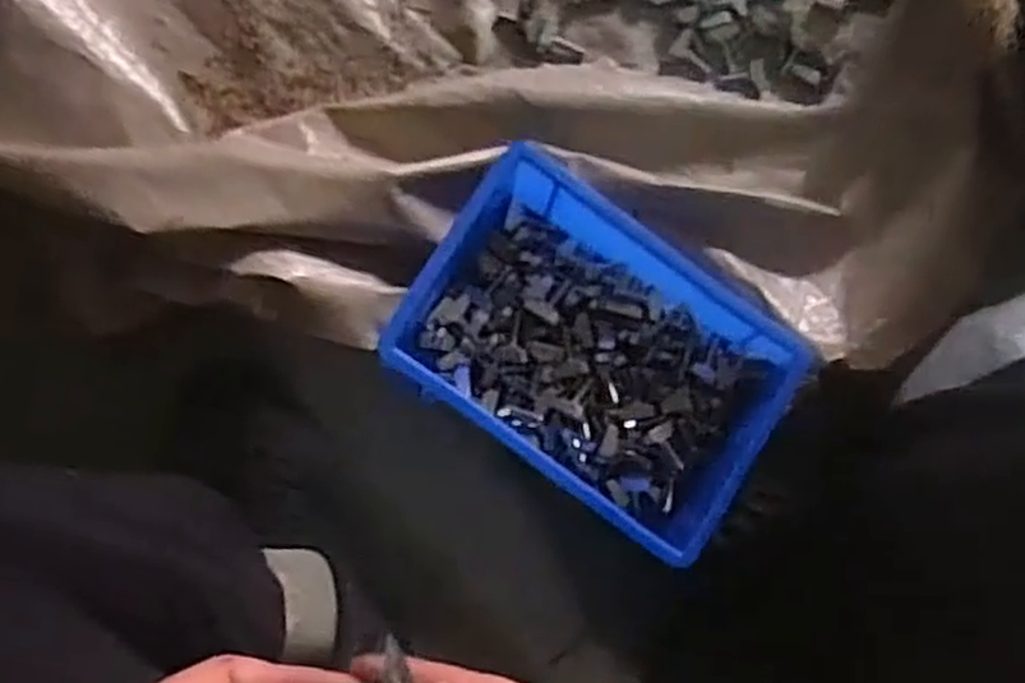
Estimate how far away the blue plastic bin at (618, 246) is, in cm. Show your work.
Edges: (440, 242), (753, 464)
Real size ≈ 26.0 cm
Apparent size = sqrt((753 - 440)^2 + (464 - 242)^2) = 384 px
Focal length ≈ 930 px
Depth = focal length * real size / apparent size = 930 * 26.0 / 384 = 63.0 cm
